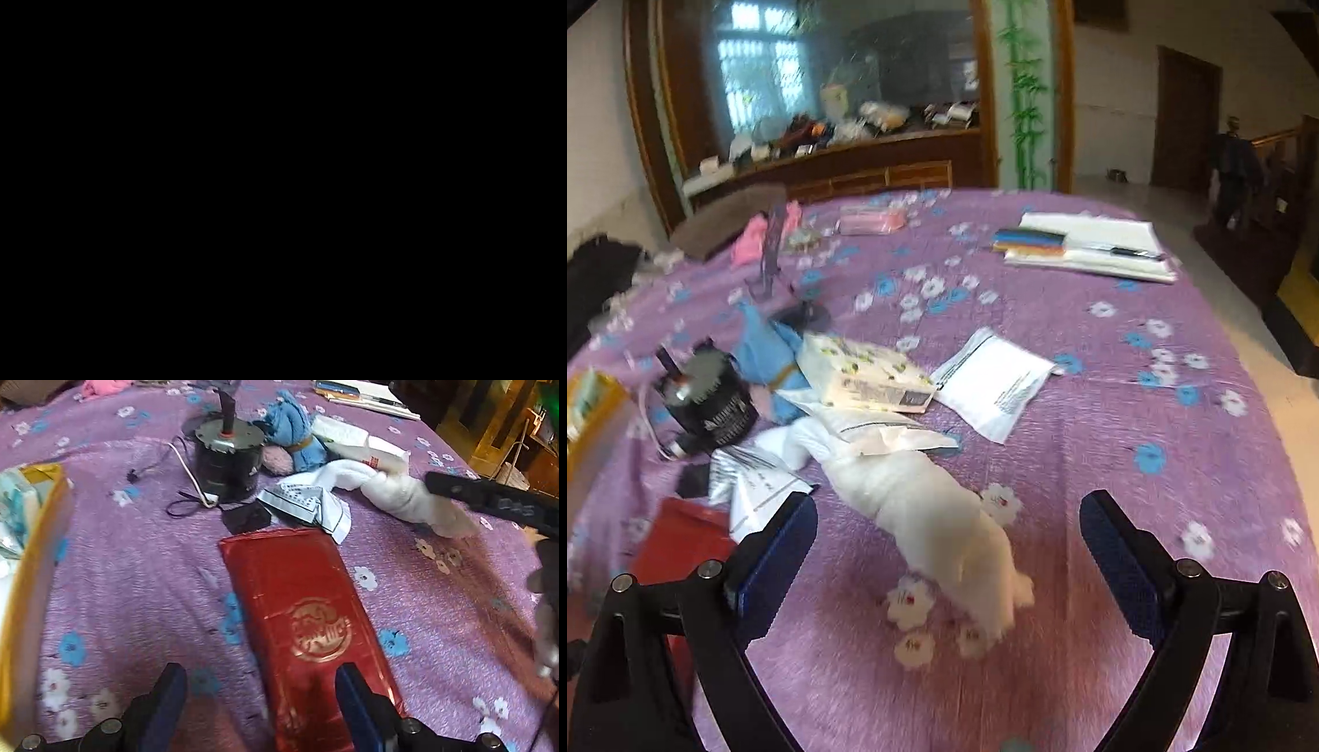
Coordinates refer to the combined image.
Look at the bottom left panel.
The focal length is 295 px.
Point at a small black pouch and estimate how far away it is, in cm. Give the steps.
Pixel: (246, 516)
Endpoints: (224, 524), (268, 511)
Apparent size = sqrt((268 - 224)^2 + (524 - 511)^2) = 46 px
Real size ≈ 3.5 cm
Distance from the camera = focal length * real size / apparent size = 295 * 3.5 / 46 = 22.4 cm
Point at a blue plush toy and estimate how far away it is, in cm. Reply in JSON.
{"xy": [292, 425], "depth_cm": 22.5}
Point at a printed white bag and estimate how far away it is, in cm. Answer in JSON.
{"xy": [314, 504], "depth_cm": 21.2}
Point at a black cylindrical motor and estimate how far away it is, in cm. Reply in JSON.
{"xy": [228, 464], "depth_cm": 20.6}
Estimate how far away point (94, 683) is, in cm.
14.3
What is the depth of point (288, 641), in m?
0.157
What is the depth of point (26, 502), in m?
0.147
